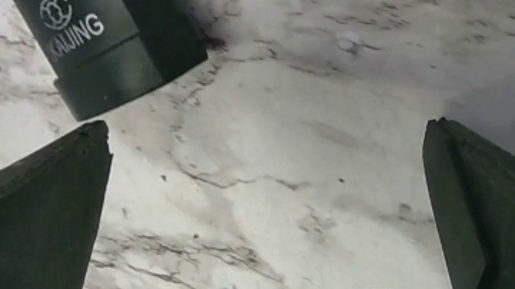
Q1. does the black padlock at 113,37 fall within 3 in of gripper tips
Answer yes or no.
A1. yes

